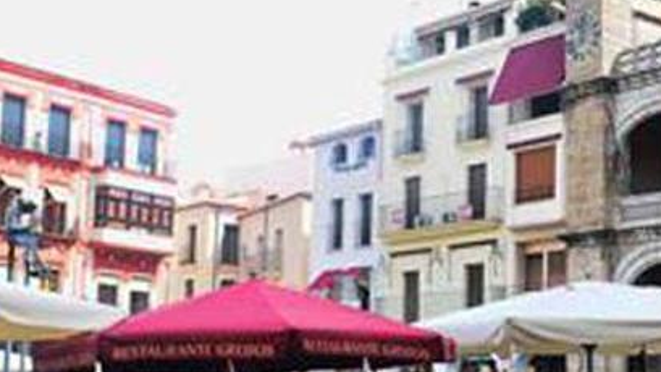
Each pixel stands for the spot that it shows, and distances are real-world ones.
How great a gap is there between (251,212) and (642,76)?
3122 cm

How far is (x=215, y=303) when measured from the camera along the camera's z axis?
29.5ft

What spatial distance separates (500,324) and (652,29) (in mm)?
24481

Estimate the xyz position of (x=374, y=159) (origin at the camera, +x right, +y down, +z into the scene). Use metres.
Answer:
(1.54, -0.93, 45.54)

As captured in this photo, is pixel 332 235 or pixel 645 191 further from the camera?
pixel 332 235

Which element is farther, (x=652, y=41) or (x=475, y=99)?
(x=475, y=99)

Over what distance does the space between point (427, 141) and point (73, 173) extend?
18502 millimetres

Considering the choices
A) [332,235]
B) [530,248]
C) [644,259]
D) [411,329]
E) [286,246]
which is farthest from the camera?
[286,246]

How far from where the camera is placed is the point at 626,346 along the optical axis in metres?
12.8

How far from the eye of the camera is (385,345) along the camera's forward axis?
9.00 metres

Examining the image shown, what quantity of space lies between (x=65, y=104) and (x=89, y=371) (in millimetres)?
45860

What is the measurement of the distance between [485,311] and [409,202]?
3079 cm

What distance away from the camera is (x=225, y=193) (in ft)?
220

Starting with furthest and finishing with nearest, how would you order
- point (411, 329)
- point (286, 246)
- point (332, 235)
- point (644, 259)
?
point (286, 246)
point (332, 235)
point (644, 259)
point (411, 329)

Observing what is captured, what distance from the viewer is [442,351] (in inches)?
378

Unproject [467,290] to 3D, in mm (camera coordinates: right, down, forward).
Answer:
(4104, 3122, 38611)

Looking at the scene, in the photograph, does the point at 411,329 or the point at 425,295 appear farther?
the point at 425,295

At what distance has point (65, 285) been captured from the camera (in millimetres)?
52578

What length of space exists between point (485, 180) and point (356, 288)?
327 inches

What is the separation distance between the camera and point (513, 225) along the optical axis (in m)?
36.2

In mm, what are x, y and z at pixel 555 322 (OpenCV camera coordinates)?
(1850, 1128, 10569)

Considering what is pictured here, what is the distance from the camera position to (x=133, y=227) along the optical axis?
2172 inches

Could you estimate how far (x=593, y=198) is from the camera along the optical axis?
3126 cm
